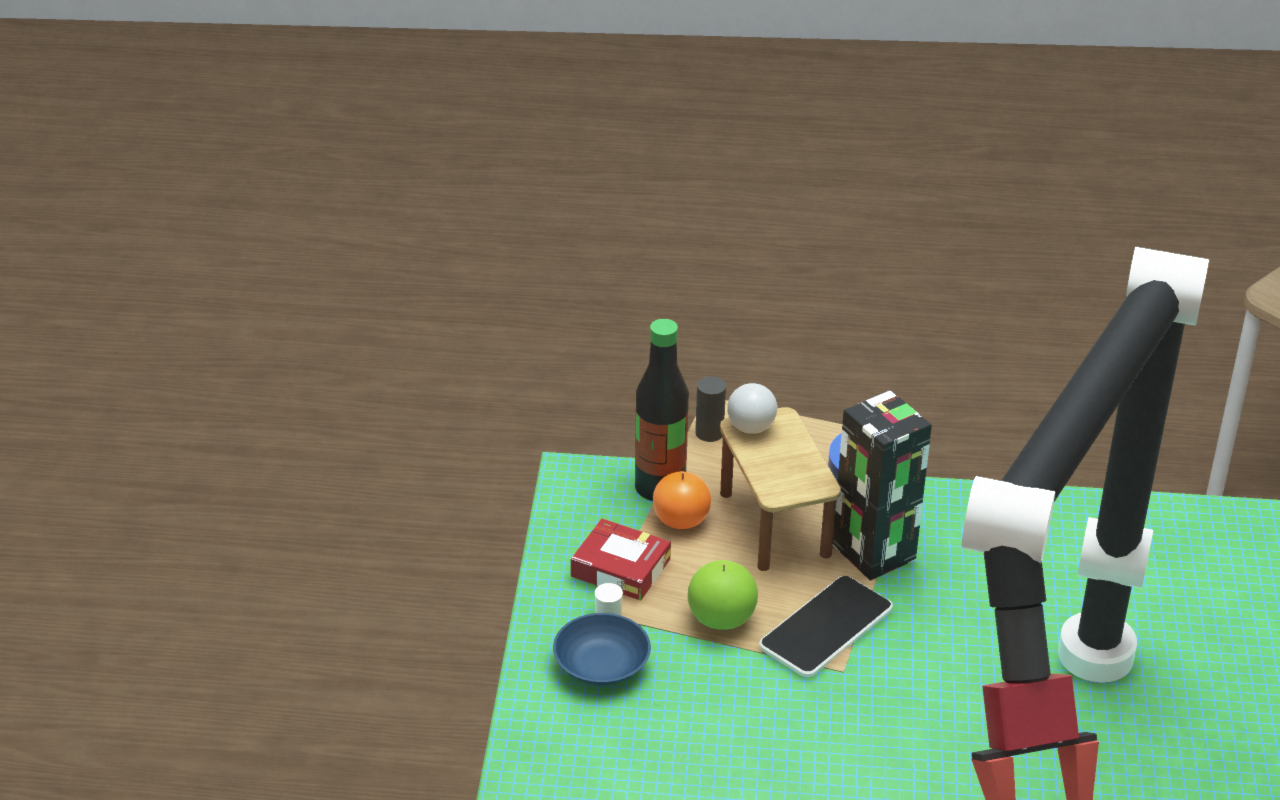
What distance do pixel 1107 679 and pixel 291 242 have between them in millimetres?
2648

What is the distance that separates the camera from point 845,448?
2.495 metres

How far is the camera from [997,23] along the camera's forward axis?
5.343 metres

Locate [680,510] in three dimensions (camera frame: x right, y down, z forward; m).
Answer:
(0.046, 0.125, 2.572)

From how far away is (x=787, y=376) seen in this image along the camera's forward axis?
436.0 centimetres

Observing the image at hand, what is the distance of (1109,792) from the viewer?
230.8cm

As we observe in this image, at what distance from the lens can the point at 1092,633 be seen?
7.903 ft

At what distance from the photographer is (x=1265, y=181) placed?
16.136ft

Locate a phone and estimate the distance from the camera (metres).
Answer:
[825, 626], 2.477 metres

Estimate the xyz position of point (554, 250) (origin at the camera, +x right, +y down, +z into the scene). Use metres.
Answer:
(-0.175, -0.307, 4.681)

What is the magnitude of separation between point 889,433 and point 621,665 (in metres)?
0.379

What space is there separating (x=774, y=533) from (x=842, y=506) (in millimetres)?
102

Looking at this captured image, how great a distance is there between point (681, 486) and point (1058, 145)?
2679 mm

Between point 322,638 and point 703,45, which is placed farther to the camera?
point 703,45

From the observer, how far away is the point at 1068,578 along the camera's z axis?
2557mm

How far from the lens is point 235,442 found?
4.185 metres

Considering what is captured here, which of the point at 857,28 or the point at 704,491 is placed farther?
the point at 857,28

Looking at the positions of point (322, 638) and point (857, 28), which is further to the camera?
point (857, 28)

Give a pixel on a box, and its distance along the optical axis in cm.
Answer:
(881, 484), 246.0 cm
